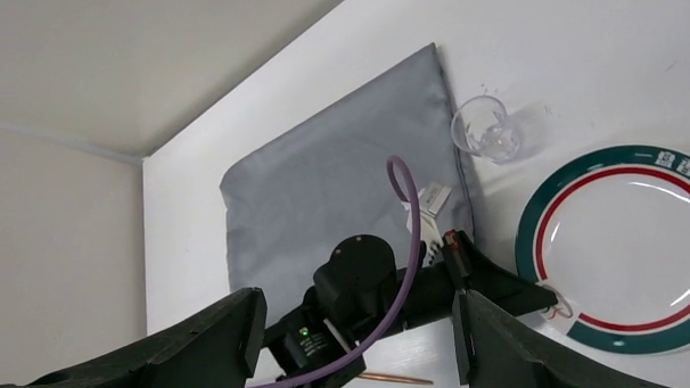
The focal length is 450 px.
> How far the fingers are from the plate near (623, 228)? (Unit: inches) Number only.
15.5
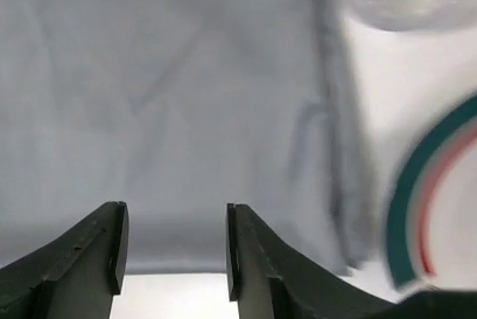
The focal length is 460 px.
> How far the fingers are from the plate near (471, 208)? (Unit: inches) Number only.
8.6
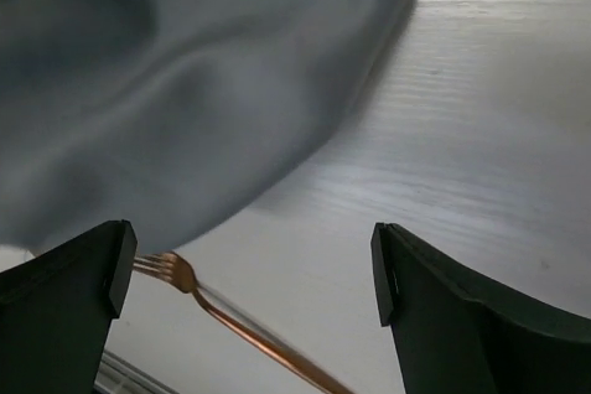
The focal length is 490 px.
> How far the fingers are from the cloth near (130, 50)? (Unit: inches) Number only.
5.3
